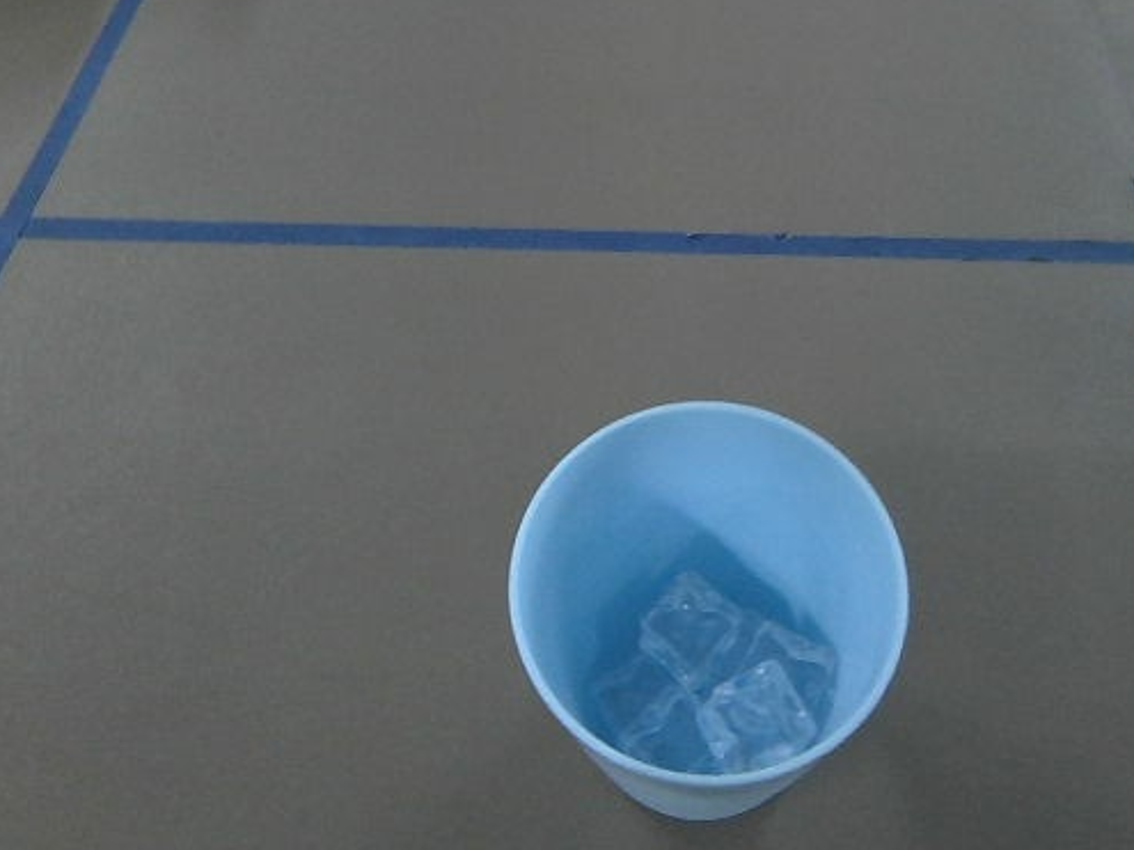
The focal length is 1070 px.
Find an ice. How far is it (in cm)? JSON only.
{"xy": [757, 722], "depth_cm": 23.5}
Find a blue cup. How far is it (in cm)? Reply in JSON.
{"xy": [725, 493], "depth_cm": 24.7}
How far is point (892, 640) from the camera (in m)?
0.197
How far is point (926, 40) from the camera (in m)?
0.437
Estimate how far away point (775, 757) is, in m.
0.231
